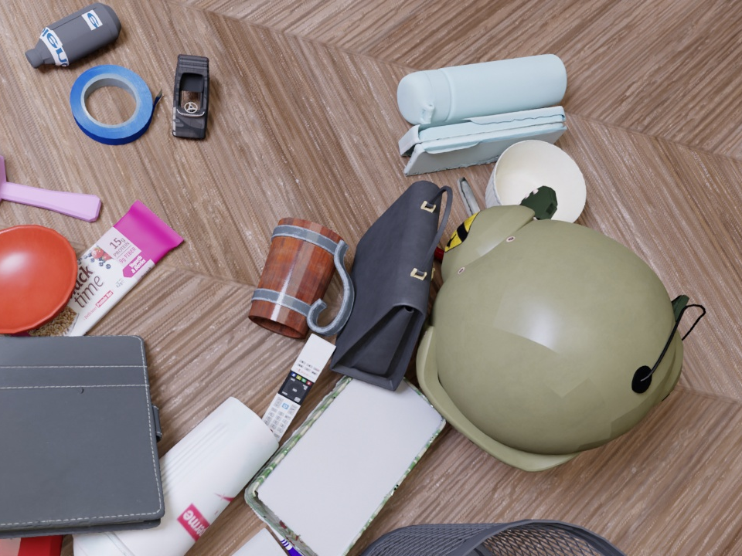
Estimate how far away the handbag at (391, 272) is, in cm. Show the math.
Edges: (419, 181), (374, 385)
True size parallel to the image plane ~ 20.8 cm
Size in the image = sqrt((419 - 374)**2 + (385 - 181)**2) = 209 px
Focal length ~ 710 px
Depth = focal length * true size / size in the image = 710 * 20.8 / 209 = 70.7 cm
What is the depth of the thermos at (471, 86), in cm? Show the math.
Edges: (397, 103), (567, 77)
True size parallel to the image plane ~ 21.3 cm
Size in the image = sqrt((567 - 397)**2 + (103 - 77)**2) = 172 px
Depth = focal length * true size / size in the image = 710 * 21.3 / 172 = 87.9 cm
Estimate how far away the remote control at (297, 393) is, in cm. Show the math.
Edges: (324, 338), (270, 430)
True size parallel to the image plane ~ 11.0 cm
Size in the image = sqrt((324 - 270)**2 + (430 - 338)**2) = 107 px
Depth = focal length * true size / size in the image = 710 * 11.0 / 107 = 73.0 cm
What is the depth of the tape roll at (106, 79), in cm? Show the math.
Edges: (69, 99), (159, 99)
True size parallel to the image plane ~ 10.3 cm
Size in the image = 159 - 69 = 90 px
Depth = focal length * true size / size in the image = 710 * 10.3 / 90 = 81.3 cm
